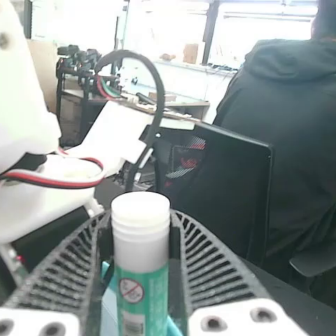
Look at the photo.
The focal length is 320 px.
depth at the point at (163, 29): 2.92 metres
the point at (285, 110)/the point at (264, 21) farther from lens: the point at (264, 21)
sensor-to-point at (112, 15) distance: 2.91 metres
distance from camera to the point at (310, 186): 0.64 metres
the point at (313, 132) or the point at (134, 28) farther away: the point at (134, 28)
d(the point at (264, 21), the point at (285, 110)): 2.29 metres
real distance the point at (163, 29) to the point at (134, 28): 0.29 metres
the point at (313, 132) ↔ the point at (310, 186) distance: 0.11 metres
